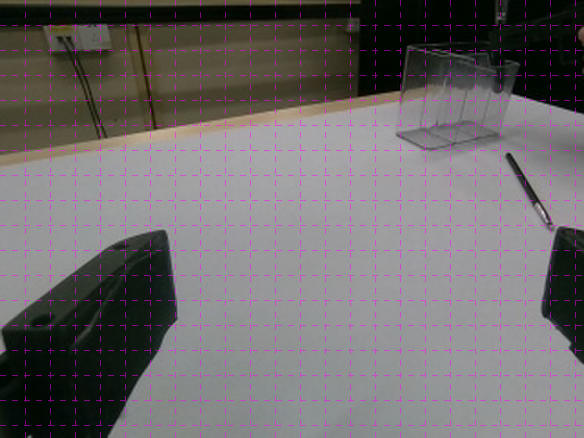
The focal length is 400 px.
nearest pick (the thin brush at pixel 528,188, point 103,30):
the thin brush at pixel 528,188
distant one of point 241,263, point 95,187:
point 95,187
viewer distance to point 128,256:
77 mm
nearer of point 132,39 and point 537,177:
point 537,177
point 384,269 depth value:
263 mm
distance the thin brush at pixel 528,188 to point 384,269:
190 mm
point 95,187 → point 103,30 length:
1145 mm
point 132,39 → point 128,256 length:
1466 mm
